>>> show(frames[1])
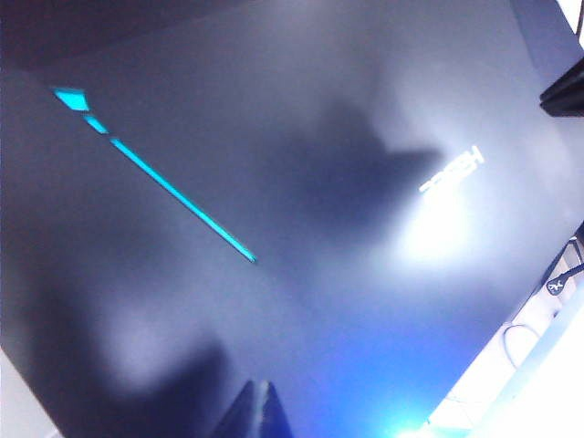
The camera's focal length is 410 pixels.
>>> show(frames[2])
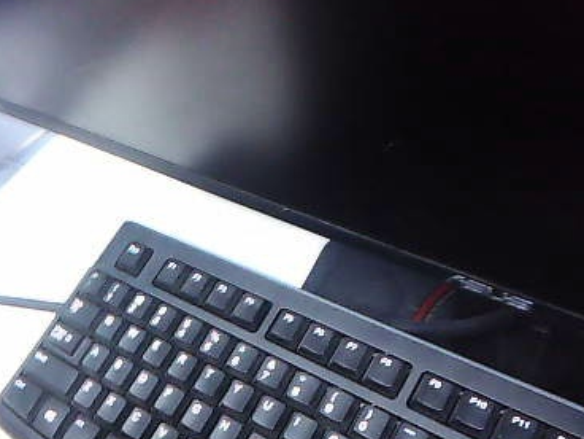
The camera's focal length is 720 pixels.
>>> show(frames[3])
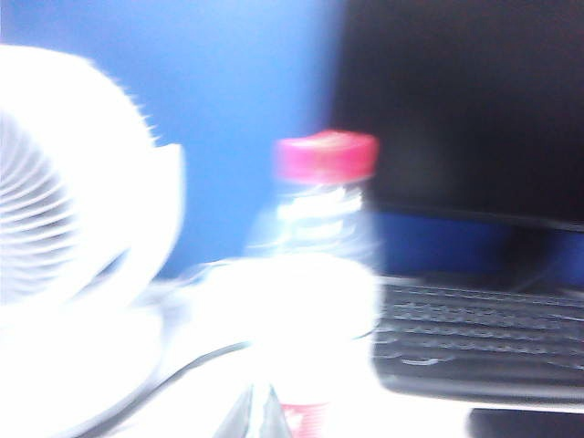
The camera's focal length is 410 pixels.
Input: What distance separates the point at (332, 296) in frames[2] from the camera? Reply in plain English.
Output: 41.3 centimeters from the camera.
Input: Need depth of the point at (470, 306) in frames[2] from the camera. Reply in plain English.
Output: Depth: 36.5 centimeters.
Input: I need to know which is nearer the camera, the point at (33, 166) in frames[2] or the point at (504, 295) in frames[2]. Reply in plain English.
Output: The point at (504, 295) in frames[2] is the nearer one.
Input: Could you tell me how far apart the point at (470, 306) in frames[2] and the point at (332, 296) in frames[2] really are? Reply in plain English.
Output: It comes to 8.1 centimeters.
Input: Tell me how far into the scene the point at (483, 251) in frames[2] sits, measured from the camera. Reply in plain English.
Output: It's about 23.1 centimeters away.
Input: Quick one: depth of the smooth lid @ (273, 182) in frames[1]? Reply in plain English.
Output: I'd estimate 15.9 centimeters.
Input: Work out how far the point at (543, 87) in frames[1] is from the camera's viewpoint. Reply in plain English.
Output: The camera is 25.6 centimeters from the point at (543, 87) in frames[1].
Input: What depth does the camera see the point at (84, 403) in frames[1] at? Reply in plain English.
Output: About 11.6 centimeters from the camera.
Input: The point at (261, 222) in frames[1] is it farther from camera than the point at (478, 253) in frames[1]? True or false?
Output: false
